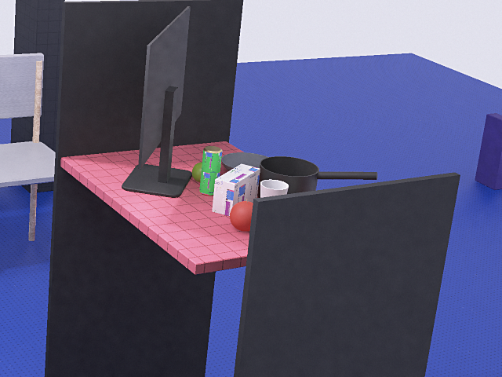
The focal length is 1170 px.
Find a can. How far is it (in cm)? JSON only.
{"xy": [210, 170], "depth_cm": 326.2}
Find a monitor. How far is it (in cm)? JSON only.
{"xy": [161, 112], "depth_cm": 324.3}
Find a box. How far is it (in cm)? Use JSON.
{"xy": [235, 188], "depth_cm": 314.1}
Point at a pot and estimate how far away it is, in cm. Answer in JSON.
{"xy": [303, 173], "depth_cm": 339.0}
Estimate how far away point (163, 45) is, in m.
3.121
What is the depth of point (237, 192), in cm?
315.9
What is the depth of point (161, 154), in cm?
329.8
